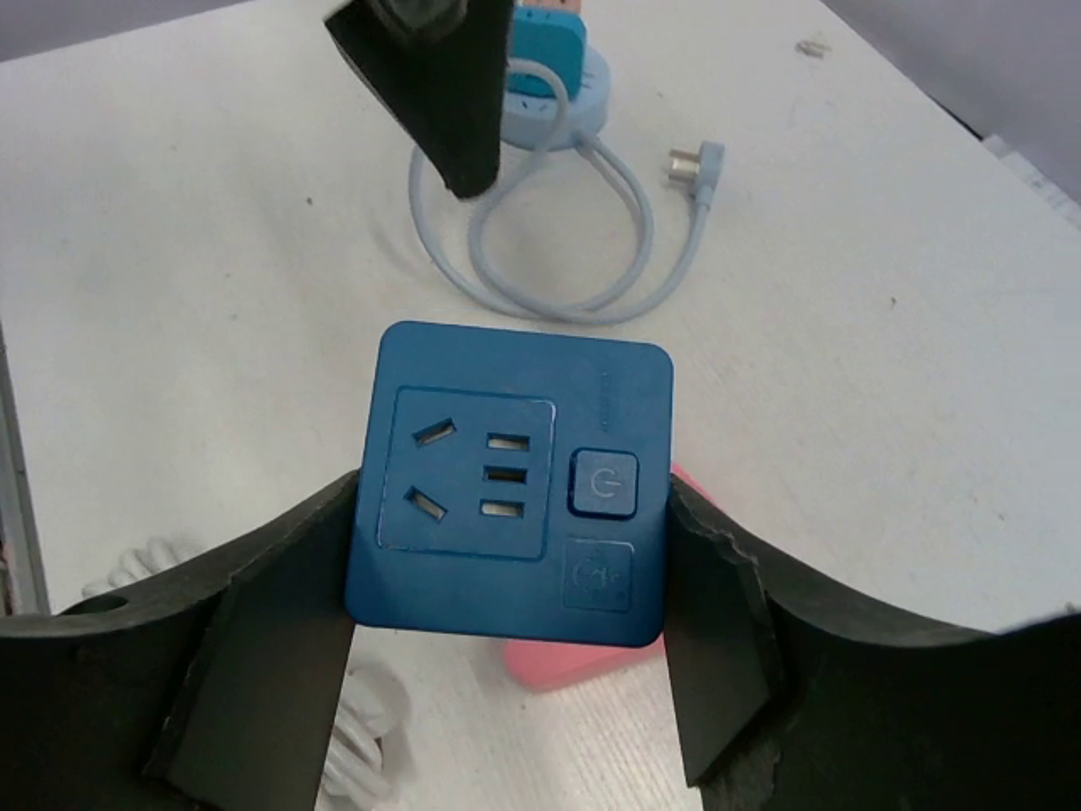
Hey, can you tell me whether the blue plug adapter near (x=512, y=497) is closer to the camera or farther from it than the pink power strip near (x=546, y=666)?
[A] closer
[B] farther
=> A
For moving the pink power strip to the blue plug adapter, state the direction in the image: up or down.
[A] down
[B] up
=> B
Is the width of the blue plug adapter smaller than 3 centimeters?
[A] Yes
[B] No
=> B
